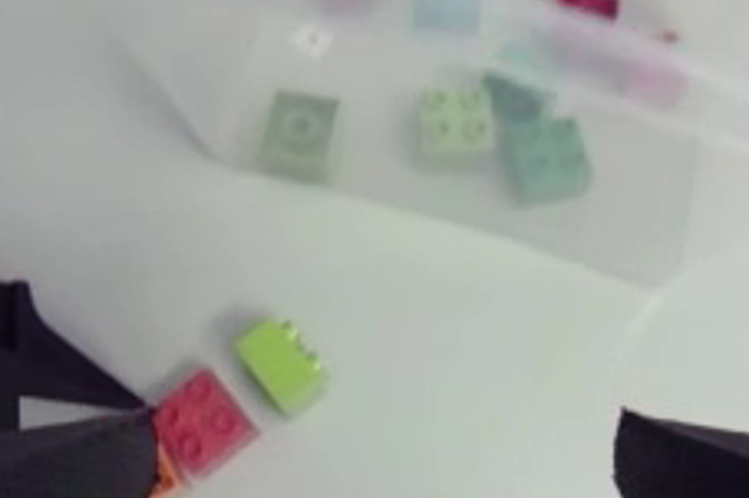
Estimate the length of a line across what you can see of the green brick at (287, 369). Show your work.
Actual size: about 3.5 cm
Edge pixels: (255, 329), (312, 401)
Size in the image = sqrt((312 - 255)^2 + (401 - 329)^2) = 92 px
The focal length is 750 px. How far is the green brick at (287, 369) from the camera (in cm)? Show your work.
Depth = focal length * actual size / size in the image = 750 * 3.5 / 92 = 28.5 cm
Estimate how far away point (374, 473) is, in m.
0.29
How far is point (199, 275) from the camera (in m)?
0.32
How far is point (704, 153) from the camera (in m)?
0.20
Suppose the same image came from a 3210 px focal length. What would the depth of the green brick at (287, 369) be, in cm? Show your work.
Depth = focal length * actual size / size in the image = 3210 * 3.5 / 92 = 122.1 cm
